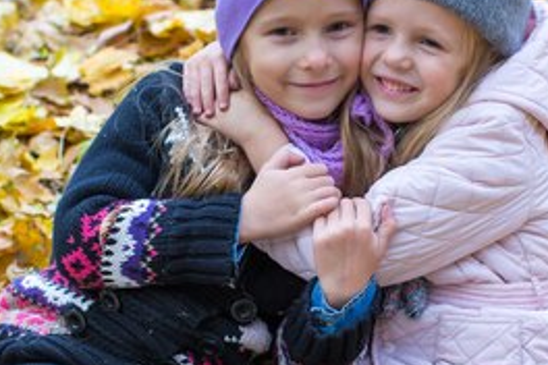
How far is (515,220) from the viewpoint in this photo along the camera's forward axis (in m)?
2.40

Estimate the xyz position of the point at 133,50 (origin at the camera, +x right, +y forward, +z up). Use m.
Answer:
(-0.45, 4.18, 0.42)

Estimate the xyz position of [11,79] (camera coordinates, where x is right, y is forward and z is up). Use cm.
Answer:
(-79, 392, 31)

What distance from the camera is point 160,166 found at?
2.52 m

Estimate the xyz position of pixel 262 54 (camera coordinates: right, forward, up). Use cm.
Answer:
(-2, 239, 24)

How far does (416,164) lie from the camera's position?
2.33m

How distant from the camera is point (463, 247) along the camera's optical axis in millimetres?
2373

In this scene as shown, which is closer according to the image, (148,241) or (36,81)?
(148,241)

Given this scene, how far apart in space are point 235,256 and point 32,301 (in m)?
0.48

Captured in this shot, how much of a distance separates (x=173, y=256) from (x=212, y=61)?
41 cm

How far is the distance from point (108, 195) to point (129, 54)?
69.0 inches

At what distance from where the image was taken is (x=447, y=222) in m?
2.32

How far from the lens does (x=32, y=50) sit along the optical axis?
4.27 metres

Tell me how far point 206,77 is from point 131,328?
505 mm

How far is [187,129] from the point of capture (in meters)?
2.49

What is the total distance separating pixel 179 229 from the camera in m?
2.36

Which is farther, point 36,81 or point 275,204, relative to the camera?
point 36,81

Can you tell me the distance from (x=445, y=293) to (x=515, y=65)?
0.45 m

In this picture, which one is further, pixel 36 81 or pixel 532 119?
pixel 36 81

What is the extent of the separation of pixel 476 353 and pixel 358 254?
1.10 ft

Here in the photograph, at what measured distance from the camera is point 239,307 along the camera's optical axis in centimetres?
245
